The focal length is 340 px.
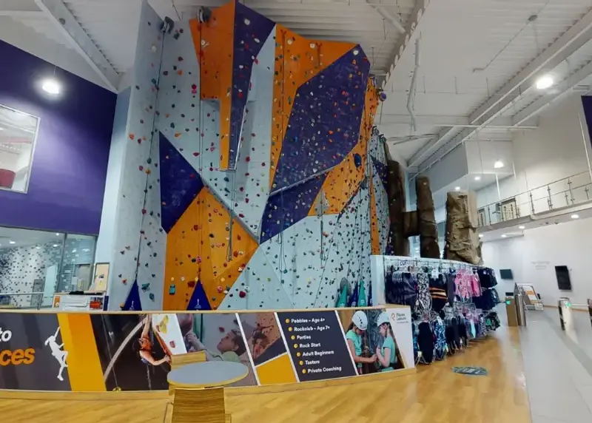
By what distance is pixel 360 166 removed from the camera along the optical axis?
7.09 metres

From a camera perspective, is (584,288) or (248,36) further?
(584,288)

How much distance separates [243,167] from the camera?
563cm

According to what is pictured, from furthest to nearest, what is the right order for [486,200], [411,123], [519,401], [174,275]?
[486,200]
[411,123]
[174,275]
[519,401]

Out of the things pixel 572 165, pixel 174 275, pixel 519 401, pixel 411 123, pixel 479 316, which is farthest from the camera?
pixel 572 165

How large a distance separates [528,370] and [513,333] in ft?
11.8

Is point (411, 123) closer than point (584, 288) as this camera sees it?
Yes

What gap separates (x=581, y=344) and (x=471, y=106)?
23.8ft

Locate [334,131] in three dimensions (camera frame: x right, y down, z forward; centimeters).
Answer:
(74, -153, 652)

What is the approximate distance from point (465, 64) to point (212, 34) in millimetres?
6278

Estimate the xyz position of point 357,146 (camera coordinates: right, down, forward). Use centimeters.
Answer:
(123, -132, 694)

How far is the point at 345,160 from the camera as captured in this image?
21.8 feet

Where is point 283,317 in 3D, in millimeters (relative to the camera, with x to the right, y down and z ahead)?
(-146, 1196, 3863)

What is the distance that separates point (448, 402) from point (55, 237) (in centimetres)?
777

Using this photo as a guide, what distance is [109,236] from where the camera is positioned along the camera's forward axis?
762 cm

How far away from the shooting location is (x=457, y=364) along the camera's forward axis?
4840mm

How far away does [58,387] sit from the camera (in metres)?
3.48

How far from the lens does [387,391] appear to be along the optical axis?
3.65 metres

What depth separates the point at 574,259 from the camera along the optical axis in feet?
40.2

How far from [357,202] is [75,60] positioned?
719cm

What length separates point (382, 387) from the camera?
379cm

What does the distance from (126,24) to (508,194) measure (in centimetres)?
1429

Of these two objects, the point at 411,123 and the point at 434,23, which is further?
the point at 411,123
